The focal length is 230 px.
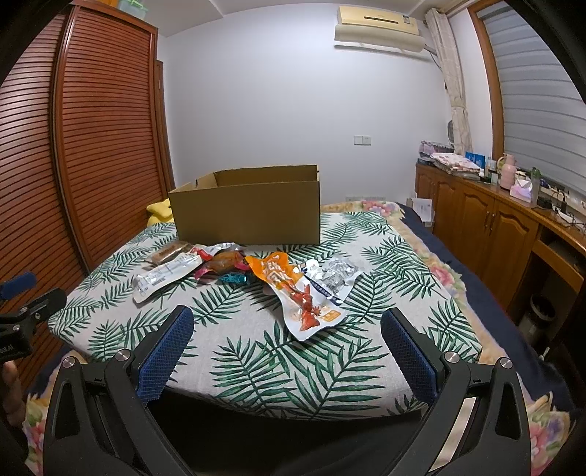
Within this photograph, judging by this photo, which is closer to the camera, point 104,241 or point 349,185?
point 104,241

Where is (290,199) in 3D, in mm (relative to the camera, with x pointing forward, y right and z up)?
(397, 7, 77)

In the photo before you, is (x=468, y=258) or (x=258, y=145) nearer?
(x=468, y=258)

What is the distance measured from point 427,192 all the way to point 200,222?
6.900 ft

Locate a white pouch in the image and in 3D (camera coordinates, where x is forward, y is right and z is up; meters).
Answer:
[167,275], at (0.336, -0.199, -0.054)

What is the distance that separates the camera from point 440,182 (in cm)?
154.9

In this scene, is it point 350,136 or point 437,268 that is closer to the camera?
point 437,268

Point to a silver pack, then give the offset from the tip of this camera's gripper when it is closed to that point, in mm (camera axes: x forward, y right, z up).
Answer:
(335, 276), offset (179, 67, -10)

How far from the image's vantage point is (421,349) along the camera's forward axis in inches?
2.68

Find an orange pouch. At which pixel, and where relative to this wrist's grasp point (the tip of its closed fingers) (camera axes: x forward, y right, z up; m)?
(295, 293), offset (0.148, 0.009, -0.026)

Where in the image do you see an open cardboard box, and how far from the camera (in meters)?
(246, 212), 0.420 meters

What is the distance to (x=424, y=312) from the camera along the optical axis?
0.24 meters

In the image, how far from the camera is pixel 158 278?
32.5cm

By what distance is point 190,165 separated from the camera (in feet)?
7.06

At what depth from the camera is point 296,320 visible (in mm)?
247

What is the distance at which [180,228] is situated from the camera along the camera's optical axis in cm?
46.0

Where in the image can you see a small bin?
(536,314)

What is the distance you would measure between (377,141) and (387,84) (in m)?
0.63

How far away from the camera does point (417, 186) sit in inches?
79.46

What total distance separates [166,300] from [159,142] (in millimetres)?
1232

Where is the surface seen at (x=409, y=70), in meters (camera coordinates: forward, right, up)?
(1.514, 1.234, 1.729)

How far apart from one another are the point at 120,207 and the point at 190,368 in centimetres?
101.9
